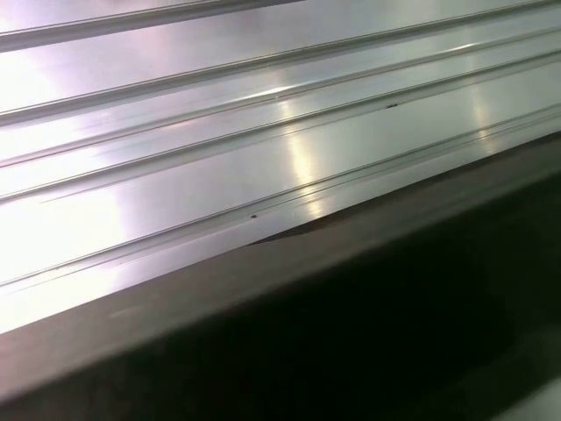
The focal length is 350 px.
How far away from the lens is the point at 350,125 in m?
0.219

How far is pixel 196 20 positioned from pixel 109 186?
0.346 feet

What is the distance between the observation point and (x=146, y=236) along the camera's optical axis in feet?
0.618

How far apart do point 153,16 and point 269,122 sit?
0.086 m

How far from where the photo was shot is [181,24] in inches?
7.64

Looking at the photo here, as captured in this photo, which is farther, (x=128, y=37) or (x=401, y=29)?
(x=401, y=29)

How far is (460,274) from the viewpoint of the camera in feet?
0.834

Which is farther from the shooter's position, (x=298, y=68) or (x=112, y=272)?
(x=298, y=68)

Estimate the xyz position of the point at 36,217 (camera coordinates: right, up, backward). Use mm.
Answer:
(-122, -2, -173)

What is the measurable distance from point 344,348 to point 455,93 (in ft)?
0.619

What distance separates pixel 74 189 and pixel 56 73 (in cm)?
6.0

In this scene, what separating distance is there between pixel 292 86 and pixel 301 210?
2.92 inches

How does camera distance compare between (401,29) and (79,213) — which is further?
(401,29)

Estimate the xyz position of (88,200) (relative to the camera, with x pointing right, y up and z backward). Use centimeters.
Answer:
(-9.9, 0.7, -18.0)

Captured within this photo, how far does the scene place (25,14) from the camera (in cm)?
17.5

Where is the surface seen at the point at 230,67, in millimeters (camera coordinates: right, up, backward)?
(-27, 83, -198)

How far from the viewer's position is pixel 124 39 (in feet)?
0.610

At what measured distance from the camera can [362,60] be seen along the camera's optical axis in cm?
21.8

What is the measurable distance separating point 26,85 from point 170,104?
69mm

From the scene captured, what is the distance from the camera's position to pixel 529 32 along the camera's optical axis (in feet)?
0.829

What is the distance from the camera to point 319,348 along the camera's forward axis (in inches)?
8.81
